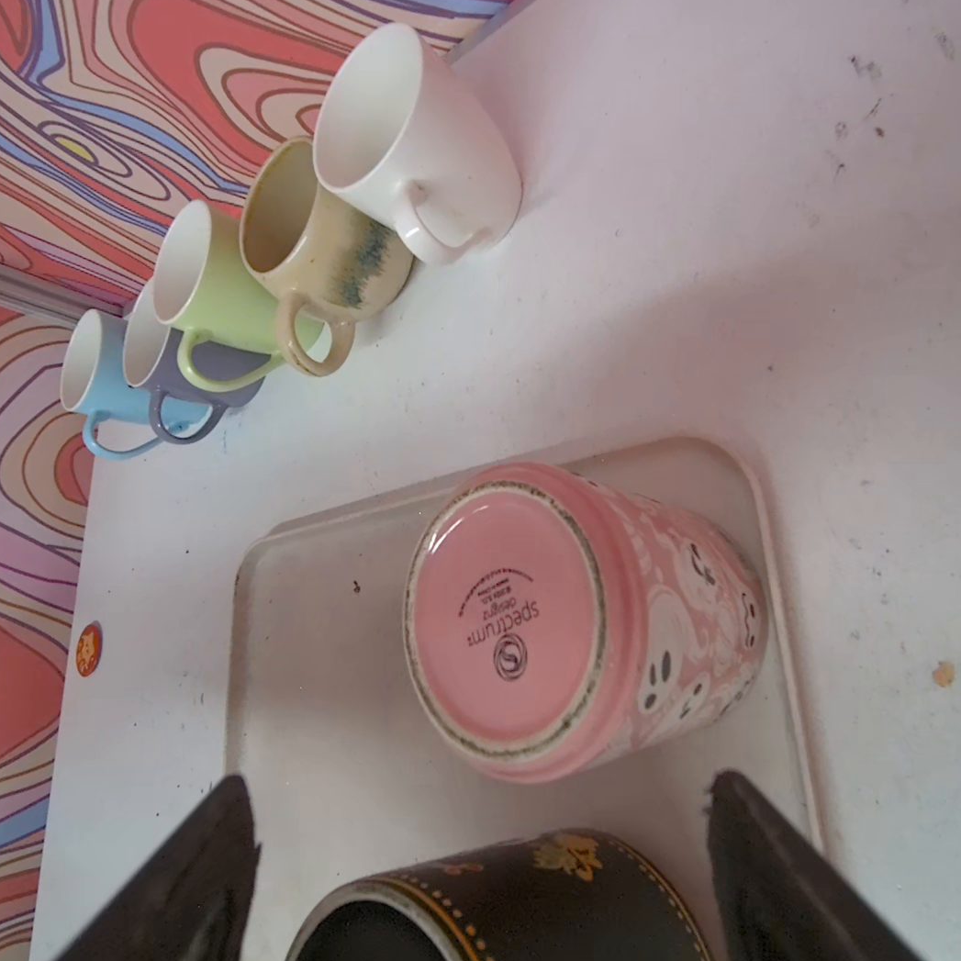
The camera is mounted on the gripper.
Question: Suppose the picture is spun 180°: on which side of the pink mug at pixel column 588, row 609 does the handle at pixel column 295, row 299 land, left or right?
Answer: right

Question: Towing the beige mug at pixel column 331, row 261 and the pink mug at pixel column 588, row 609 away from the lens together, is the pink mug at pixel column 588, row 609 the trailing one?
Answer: yes

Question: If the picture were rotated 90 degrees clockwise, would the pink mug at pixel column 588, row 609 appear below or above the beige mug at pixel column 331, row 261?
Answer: below

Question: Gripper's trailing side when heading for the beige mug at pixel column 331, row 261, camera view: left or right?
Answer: right

